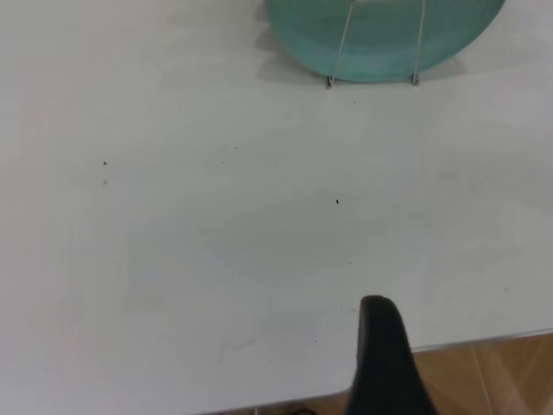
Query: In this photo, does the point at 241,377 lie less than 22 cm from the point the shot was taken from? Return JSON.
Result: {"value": false}
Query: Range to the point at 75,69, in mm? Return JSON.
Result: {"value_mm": 554}
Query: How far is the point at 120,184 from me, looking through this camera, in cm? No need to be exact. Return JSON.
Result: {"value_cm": 50}
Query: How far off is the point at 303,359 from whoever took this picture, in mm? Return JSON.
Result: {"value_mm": 435}
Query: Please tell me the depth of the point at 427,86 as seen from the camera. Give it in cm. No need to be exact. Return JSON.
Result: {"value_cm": 53}
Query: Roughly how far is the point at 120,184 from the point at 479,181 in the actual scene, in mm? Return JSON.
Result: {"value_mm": 335}
